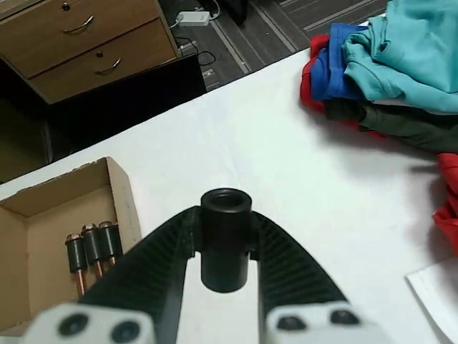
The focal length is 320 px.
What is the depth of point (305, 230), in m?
0.351
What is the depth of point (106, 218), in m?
0.403
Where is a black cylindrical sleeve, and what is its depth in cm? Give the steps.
Position in the image: (225, 215)
Endpoints: (226, 188), (226, 292)
Apparent span = 292 − 188 = 104 px
Physical span ≈ 4.4 cm
Distance from the camera = focal length × physical span ÷ apparent span = 320 × 4.4 ÷ 104 = 13.5 cm
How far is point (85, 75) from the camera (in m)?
1.173
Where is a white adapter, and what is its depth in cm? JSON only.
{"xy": [195, 16], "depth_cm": 168.3}
